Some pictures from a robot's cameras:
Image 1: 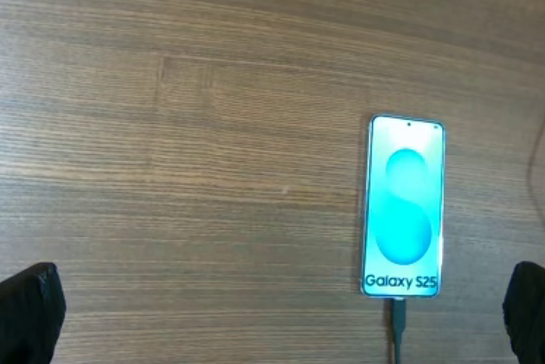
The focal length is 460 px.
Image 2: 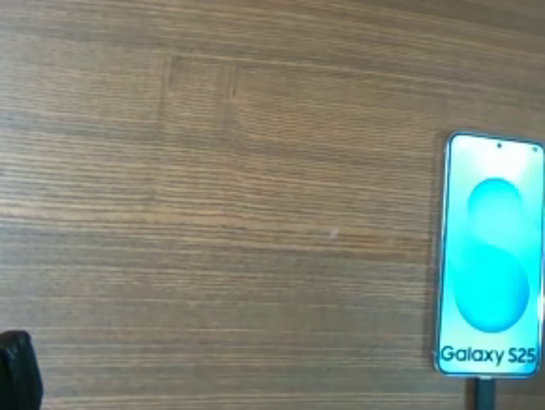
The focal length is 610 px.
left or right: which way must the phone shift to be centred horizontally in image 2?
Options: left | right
left
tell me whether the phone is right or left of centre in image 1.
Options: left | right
right
